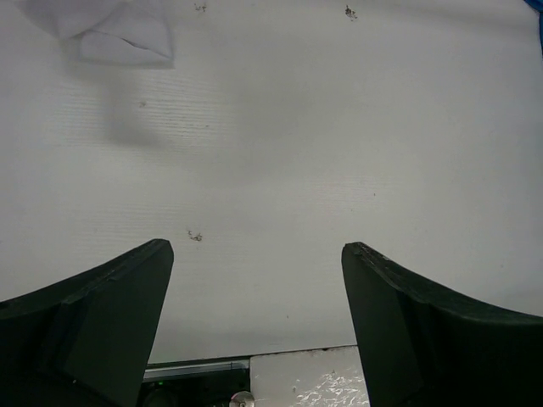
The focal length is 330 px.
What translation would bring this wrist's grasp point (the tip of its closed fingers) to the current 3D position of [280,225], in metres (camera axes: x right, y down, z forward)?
(0.020, 0.004, 0.253)

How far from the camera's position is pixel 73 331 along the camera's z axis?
0.076 metres

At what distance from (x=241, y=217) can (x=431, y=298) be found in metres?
0.320

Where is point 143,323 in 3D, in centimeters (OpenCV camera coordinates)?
(-4.5, 4.1, 11.8)

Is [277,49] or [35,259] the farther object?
[277,49]

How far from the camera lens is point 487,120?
1.581ft

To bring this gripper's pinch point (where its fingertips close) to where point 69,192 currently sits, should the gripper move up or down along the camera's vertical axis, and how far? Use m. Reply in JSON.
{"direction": "up", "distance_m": 0.035}

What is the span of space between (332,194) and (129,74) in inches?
10.83

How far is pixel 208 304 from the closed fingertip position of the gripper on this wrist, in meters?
0.255

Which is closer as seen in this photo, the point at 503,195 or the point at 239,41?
the point at 239,41

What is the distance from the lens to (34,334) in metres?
0.064

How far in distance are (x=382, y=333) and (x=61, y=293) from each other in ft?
0.294

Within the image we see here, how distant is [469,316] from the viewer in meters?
0.064

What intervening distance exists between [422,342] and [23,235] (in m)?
0.389

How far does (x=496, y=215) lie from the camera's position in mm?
480

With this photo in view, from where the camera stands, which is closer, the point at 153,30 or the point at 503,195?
the point at 153,30

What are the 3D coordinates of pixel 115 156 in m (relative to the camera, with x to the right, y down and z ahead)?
(-0.166, -0.057, 0.361)

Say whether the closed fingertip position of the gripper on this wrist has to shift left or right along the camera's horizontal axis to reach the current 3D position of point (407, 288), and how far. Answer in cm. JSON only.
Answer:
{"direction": "right", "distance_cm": 4.3}

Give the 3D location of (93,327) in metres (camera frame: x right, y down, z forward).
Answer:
(-0.045, 0.031, 0.085)

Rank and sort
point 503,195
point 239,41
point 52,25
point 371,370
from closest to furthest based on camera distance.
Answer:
point 371,370 < point 52,25 < point 239,41 < point 503,195

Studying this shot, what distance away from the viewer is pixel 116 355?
0.322 ft

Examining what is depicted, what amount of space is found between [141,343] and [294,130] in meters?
0.337

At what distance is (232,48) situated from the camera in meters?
0.396

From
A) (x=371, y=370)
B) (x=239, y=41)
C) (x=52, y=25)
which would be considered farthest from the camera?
(x=239, y=41)

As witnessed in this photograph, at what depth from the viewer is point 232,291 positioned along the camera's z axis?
1.264ft

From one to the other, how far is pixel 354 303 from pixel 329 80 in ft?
1.174

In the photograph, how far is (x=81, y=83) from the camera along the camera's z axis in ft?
1.165
